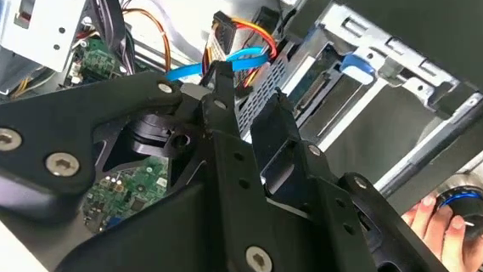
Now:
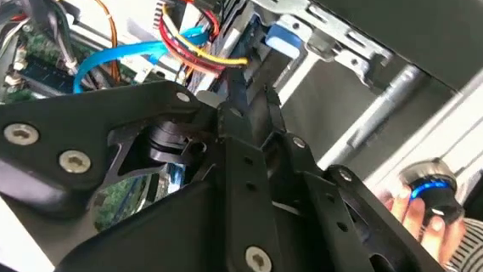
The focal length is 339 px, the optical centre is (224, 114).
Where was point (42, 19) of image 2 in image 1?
[118, 41]
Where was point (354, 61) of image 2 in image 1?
[420, 87]
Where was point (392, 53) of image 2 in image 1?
[460, 82]
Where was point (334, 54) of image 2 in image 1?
[401, 81]
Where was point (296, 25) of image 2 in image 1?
[370, 55]
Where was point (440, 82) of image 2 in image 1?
out of view
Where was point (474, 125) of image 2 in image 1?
out of view
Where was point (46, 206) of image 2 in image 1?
on the gripper
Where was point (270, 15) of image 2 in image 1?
[344, 45]
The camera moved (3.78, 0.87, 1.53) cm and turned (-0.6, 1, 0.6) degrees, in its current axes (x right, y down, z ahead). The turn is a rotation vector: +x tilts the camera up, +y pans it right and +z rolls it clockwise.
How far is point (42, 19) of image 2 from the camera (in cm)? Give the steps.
Same point in image 1: (118, 41)
Lens distortion: small
Corrected for the turn = (118, 41) rotated by (0.6, -1, -0.6) degrees = (110, 38)
Shift in x = 110 - 42 = 68 px
Pixels from centre = 110 - 224 = -114 px
Depth = (focal length * move right - pixels from centre * move ahead) / shift = (339 * 3.78 - (-114) * 1.53) / 68 = (1281.42 - (-174.42)) / 68 = 1455.84 / 68 = 21.4 cm
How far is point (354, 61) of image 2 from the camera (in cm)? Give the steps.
Same point in image 1: (420, 87)
Lens distortion: small
Corrected for the turn = (420, 87) rotated by (0.6, -1, -0.6) degrees = (412, 82)
Shift in x = 412 - 354 = 58 px
Pixels from centre = 412 - 224 = 188 px
Depth = (focal length * move right - pixels from centre * move ahead) / shift = (339 * 3.78 - 188 * 1.53) / 58 = (1281.42 - 287.64) / 58 = 993.78 / 58 = 17.1 cm
